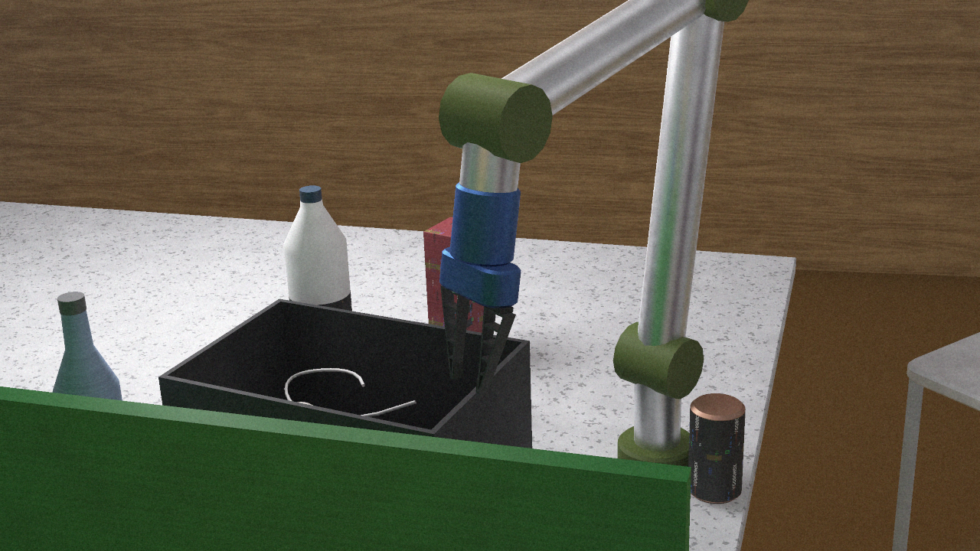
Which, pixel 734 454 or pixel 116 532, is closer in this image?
pixel 116 532

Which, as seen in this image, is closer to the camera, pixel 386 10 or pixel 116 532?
pixel 116 532

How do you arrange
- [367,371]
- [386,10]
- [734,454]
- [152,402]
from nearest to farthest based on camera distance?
[734,454]
[367,371]
[152,402]
[386,10]

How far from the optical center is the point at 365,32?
412.4 centimetres

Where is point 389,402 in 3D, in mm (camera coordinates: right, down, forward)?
(-137, 174, 1748)

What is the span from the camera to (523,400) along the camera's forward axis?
5.343 feet

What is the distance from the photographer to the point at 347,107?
13.884ft

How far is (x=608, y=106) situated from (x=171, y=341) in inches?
89.70

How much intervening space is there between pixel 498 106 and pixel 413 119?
3013mm

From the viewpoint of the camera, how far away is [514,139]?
1.239 meters

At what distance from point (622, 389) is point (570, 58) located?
68.2cm

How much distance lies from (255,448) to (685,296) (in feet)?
2.457

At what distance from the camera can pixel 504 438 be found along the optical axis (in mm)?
1588

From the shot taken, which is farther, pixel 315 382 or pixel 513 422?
pixel 315 382

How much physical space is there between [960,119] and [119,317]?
2721 millimetres

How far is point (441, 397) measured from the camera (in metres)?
1.705

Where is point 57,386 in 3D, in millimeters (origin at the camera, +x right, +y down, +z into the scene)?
(-500, 129, 1483)

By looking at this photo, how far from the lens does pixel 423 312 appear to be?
2.141 m

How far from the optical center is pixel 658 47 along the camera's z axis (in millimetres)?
3963

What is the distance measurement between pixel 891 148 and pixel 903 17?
0.400 metres

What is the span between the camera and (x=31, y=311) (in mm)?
2201

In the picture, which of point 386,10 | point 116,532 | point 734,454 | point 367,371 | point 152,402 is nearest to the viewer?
point 116,532

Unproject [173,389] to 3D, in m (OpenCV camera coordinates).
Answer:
(-0.385, 0.139, 1.557)
